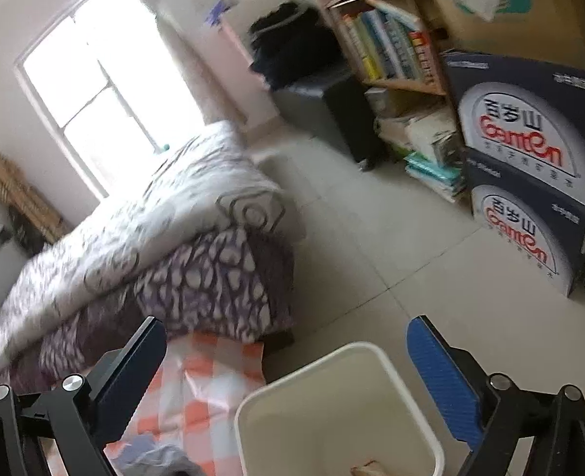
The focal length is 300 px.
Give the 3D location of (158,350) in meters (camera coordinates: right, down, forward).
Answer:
(-0.052, 0.043, 0.102)

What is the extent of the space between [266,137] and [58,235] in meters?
2.110

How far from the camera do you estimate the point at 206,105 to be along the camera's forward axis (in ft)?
6.846

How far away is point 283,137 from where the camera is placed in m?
2.112

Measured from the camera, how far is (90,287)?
634mm

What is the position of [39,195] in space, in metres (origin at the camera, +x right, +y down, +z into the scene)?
(-2.463, -0.419, 2.121)

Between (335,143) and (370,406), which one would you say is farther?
(335,143)

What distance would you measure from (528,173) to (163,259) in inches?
30.61

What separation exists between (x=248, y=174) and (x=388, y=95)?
21.22 inches

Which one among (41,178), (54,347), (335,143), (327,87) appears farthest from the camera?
(41,178)

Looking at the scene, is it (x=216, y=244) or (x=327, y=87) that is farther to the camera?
(x=327, y=87)

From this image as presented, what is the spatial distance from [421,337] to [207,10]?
2593mm

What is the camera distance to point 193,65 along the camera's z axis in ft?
6.341

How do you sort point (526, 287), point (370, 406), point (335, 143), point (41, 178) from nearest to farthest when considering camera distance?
1. point (370, 406)
2. point (526, 287)
3. point (335, 143)
4. point (41, 178)

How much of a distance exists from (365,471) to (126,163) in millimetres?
2783

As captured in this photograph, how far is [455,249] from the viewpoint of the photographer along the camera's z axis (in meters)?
0.701

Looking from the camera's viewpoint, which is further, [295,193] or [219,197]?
[295,193]

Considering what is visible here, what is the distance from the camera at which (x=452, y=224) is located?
767mm

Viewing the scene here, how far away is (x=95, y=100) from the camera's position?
1986 millimetres

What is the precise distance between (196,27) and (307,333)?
7.673 feet

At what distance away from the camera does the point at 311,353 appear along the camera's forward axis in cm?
69.2

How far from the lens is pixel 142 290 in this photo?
579mm

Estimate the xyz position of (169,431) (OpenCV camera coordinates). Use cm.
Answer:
(-19.5, 30.8, 37.4)
